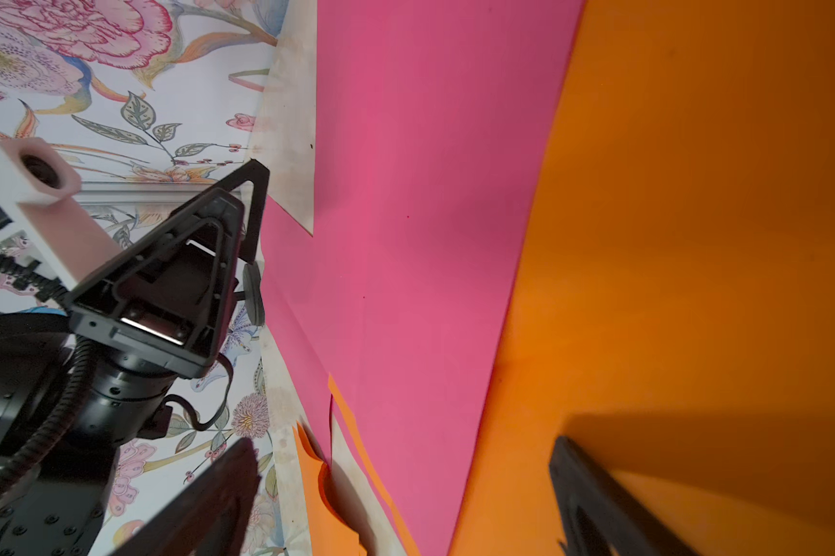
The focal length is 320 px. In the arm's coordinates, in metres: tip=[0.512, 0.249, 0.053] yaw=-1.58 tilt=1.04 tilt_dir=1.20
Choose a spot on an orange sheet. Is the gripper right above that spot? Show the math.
Orange sheet: pixel (701, 250)
Where the gripper would land: (495, 422)
Error right in the picture: about 0.050 m
Error up in the picture: about 0.060 m
Picture right, in the arm's axes = (cos(yaw), sin(yaw)) = (cos(-1.58), sin(-1.58)) = (-0.009, -1.000)
Picture up, in the arm's axes = (-sin(yaw), cos(yaw)) = (1.000, -0.009)
Move = error right * picture right + error up * picture up = 0.050 * (-0.009, -1.000) + 0.060 * (1.000, -0.009) = (0.060, -0.051) m
New position = tip + move = (0.512, 0.249) + (0.060, -0.051) = (0.572, 0.198) m
Distance to move = sqrt(0.060^2 + (-0.051)^2) = 0.079 m
Lined up (within 0.02 m)? 0.079 >= 0.02, so no
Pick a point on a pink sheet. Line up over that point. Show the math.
Pink sheet: pixel (401, 250)
Where the gripper would land: (495, 422)
Error right in the picture: about -0.057 m
Error up in the picture: about 0.053 m
Picture right, in the arm's axes = (cos(yaw), sin(yaw)) = (cos(-1.58), sin(-1.58)) = (-0.009, -1.000)
Picture up, in the arm's axes = (-sin(yaw), cos(yaw)) = (1.000, -0.009)
Move = error right * picture right + error up * picture up = -0.057 * (-0.009, -1.000) + 0.053 * (1.000, -0.009) = (0.054, 0.057) m
New position = tip + move = (0.512, 0.249) + (0.054, 0.057) = (0.566, 0.306) m
Distance to move = sqrt(0.054^2 + 0.057^2) = 0.079 m
Already lined up (within 0.02 m)? 0.079 >= 0.02, so no
